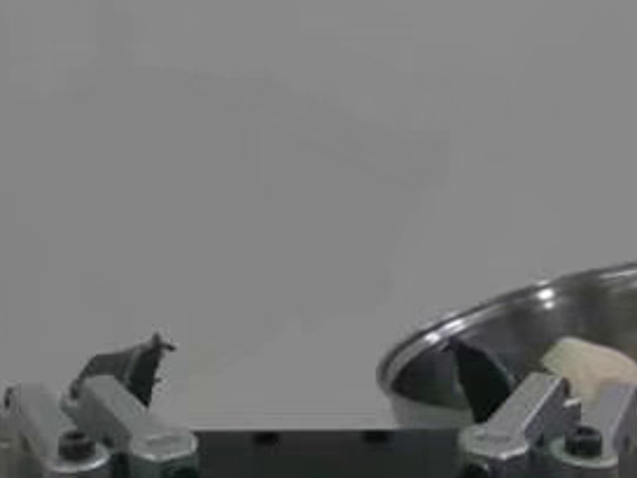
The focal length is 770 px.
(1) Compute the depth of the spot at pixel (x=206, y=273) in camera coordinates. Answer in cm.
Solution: 67.3cm
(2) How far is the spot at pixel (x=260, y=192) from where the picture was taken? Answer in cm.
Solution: 67.5cm
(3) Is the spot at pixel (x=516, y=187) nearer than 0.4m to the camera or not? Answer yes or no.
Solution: no
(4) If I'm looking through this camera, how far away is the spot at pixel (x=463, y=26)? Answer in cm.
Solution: 69.5cm
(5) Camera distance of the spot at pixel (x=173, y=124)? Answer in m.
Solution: 0.654m
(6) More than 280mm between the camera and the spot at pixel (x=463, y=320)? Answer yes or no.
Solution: yes
